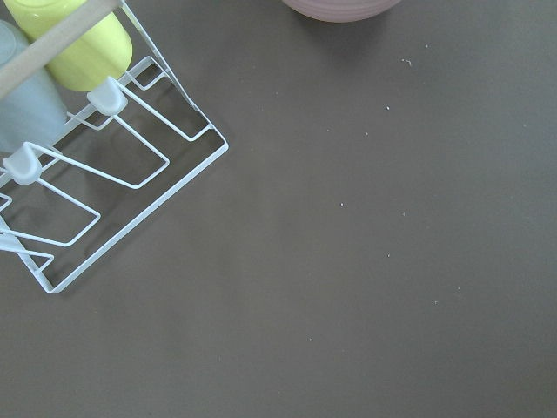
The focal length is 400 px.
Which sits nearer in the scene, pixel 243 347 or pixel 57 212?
pixel 243 347

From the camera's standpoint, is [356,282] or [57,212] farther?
[57,212]

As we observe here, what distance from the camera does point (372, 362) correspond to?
37.3 cm

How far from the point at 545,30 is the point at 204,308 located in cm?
44.8

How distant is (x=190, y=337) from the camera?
386 mm

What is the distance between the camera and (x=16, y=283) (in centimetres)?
40.5

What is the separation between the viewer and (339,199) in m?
0.400

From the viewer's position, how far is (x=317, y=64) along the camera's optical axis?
42.4 centimetres

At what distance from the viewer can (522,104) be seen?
40.4cm

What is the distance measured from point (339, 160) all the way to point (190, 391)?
10.38 inches

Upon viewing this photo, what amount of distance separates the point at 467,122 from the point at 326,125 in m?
0.140

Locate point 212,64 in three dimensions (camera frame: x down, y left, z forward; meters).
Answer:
(-0.157, 0.070, 0.432)

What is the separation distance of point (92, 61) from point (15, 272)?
0.762ft

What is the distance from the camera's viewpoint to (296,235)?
39.6 cm

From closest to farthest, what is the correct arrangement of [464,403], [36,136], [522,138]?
[36,136] → [464,403] → [522,138]

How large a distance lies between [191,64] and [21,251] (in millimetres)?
247

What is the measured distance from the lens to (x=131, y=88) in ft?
1.413

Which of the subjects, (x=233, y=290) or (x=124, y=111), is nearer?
(x=233, y=290)

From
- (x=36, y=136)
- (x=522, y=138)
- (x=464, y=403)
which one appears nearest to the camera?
(x=36, y=136)

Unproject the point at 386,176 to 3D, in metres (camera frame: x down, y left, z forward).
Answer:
(-0.035, -0.107, 0.401)

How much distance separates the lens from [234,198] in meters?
0.406

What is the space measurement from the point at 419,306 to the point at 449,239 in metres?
0.070

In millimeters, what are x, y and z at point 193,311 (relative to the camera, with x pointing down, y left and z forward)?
(96, 82, 390)
